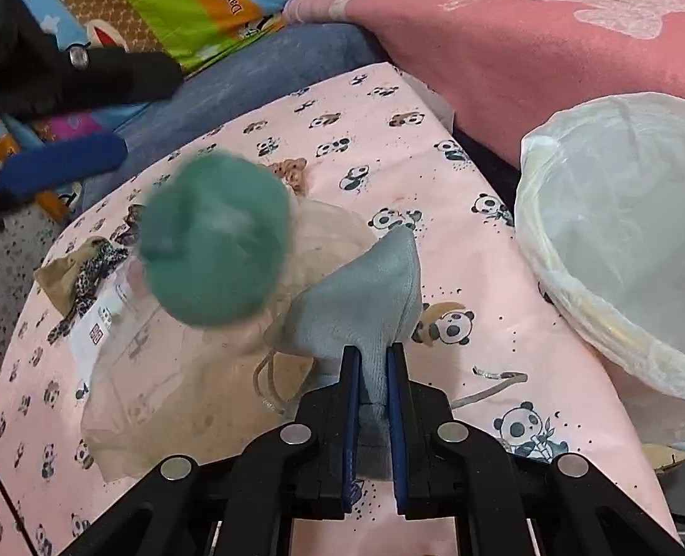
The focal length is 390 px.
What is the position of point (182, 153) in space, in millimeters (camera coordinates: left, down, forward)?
(244, -182, 526)

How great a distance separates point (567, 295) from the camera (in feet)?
0.551

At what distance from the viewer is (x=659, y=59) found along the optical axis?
0.223m

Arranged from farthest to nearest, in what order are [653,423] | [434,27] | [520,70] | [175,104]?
[175,104]
[434,27]
[520,70]
[653,423]

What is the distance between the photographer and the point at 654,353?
12.8cm

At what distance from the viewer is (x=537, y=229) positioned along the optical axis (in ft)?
0.645

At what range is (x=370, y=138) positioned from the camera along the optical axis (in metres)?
0.349

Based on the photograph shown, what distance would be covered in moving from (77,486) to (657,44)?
0.656m

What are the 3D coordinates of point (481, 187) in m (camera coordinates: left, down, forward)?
(-0.098, -0.064, 0.256)

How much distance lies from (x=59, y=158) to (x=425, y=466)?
0.507 feet

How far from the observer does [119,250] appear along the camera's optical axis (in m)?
0.391

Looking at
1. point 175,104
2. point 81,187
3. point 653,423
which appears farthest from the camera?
point 81,187

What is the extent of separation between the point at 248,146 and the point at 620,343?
0.427 metres

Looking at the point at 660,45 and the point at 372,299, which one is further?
the point at 660,45

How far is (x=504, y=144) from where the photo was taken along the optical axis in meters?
0.513

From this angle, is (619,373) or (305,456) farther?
(619,373)

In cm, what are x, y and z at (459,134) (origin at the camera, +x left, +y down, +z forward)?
(-20.0, -24.9, 61.8)

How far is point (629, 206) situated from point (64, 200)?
1287 millimetres

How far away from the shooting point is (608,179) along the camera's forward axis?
281 mm

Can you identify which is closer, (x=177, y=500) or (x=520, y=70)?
(x=177, y=500)

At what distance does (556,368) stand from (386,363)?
10.0cm

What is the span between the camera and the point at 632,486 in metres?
0.113

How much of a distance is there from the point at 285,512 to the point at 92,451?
0.269 meters
